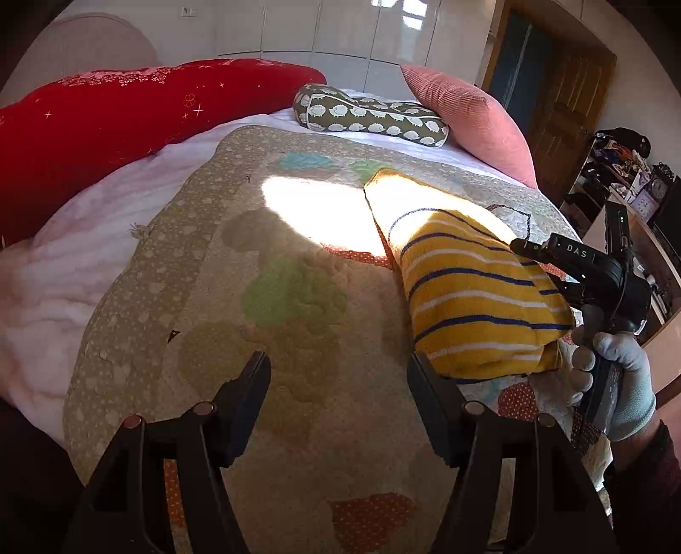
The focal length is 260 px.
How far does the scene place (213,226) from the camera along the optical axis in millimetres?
288

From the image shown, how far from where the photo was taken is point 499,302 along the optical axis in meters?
0.185

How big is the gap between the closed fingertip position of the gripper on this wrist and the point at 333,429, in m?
0.071

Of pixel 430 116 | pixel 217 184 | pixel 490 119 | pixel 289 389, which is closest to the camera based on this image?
pixel 289 389

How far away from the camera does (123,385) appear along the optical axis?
0.141 meters

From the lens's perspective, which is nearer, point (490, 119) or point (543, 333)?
point (543, 333)

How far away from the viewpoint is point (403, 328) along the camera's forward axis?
232 millimetres

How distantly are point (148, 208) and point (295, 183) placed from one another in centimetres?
22.5

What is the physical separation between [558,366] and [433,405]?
0.236 metres

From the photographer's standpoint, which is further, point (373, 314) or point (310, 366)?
point (373, 314)

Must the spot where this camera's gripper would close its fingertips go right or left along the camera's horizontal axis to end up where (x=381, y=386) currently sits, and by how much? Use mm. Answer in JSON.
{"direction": "right", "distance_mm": 34}

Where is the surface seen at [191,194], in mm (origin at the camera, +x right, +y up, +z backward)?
(-208, 130, -312)

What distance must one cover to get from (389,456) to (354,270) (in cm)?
18.1

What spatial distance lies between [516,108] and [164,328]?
11.763ft

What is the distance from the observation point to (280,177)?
38.0 centimetres

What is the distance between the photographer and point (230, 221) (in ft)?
0.973

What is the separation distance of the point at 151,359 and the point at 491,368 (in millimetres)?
274

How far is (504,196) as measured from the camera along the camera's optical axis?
471mm

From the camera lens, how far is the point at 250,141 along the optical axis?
44.5cm

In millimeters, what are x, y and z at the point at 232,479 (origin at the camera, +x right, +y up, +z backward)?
(-70, -126, -127)

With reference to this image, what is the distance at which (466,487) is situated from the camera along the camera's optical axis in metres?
0.044

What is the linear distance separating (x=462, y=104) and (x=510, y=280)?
49.3cm

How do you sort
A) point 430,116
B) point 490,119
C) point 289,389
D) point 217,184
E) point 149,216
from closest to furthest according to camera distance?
point 289,389 → point 149,216 → point 217,184 → point 490,119 → point 430,116

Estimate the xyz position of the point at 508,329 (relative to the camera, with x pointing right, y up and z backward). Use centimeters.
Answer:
(13.7, -3.4, -17.7)

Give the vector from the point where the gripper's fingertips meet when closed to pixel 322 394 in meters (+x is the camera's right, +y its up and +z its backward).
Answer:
(-0.012, -0.043, -0.049)

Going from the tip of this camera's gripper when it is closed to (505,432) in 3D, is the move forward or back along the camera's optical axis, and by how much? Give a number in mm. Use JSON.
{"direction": "back", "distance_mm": 70}
